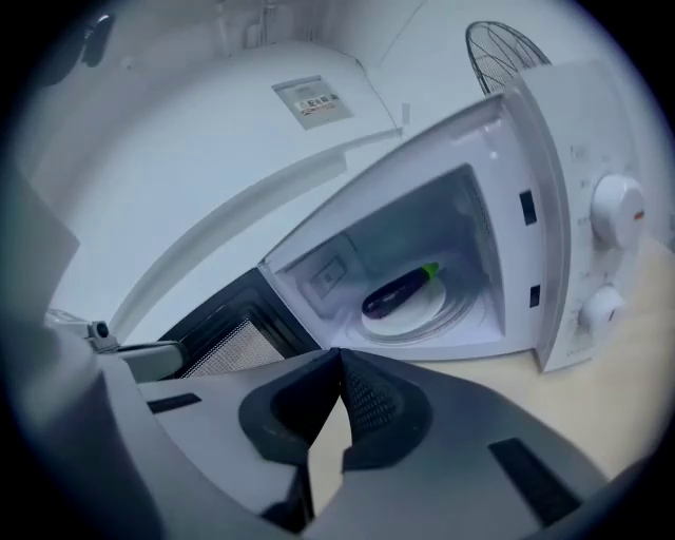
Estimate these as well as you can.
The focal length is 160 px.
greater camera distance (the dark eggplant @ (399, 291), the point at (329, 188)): The point at (329, 188).
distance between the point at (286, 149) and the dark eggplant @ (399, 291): 1091 millimetres.
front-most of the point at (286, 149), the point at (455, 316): The point at (455, 316).
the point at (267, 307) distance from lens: 257 millimetres.
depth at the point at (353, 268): 464 millimetres.
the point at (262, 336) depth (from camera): 257 millimetres.
